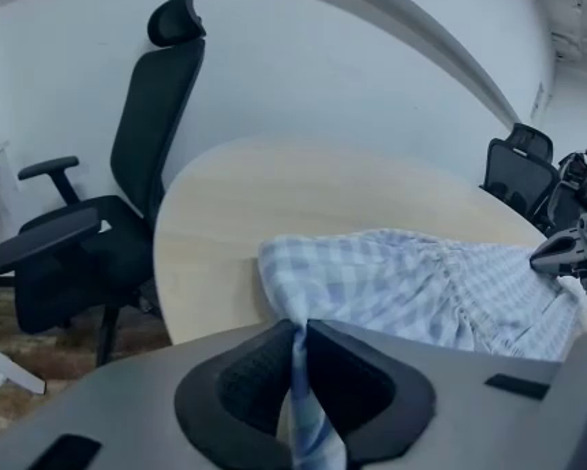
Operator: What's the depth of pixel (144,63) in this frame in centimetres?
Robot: Depth: 48.8 centimetres.
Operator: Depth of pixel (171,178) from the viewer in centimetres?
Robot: I'd estimate 85.2 centimetres.
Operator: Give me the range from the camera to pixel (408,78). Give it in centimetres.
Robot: About 95.8 centimetres from the camera.
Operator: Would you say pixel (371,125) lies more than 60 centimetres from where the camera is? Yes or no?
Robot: Yes.
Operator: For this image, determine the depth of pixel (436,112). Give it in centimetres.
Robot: That's 119.4 centimetres.
